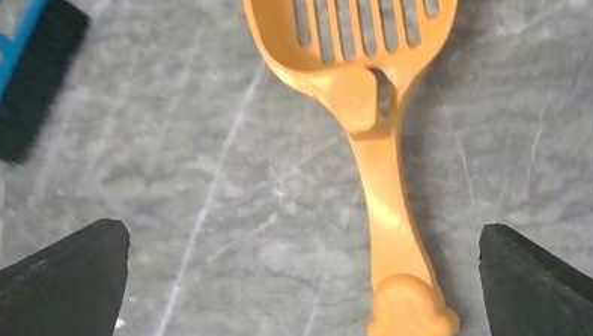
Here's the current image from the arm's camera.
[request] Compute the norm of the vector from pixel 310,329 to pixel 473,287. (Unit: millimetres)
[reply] 82
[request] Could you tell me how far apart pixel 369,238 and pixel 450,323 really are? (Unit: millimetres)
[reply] 57
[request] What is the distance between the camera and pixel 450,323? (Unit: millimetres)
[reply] 284
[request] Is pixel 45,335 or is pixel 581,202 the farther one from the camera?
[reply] pixel 581,202
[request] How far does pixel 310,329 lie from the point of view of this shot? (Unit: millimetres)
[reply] 324
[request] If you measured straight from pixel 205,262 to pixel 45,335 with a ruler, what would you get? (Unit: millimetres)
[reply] 236
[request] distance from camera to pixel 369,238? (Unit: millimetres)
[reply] 317
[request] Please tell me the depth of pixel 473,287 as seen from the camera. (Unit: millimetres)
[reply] 298
